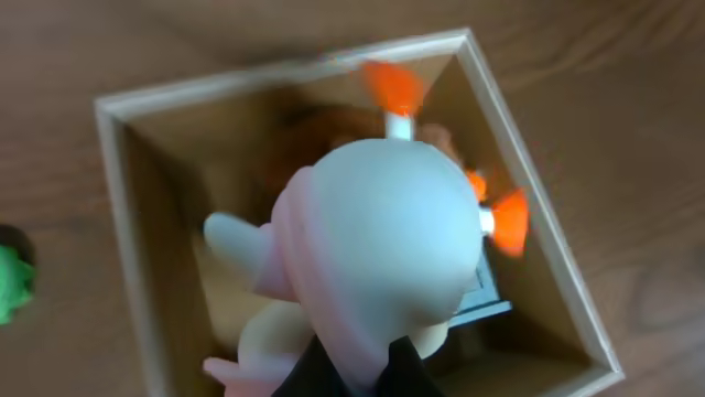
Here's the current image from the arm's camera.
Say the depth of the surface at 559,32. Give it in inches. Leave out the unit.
13.6
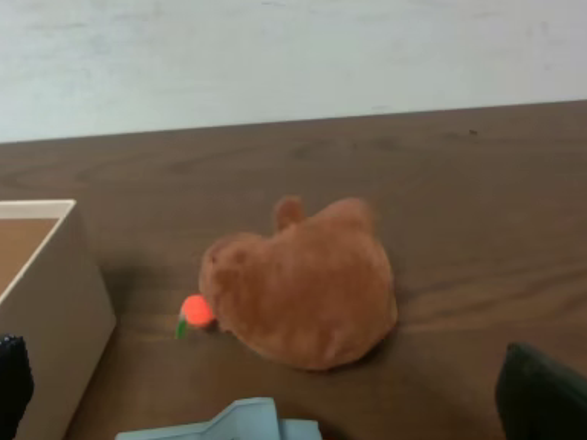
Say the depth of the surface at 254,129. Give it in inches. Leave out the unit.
23.7
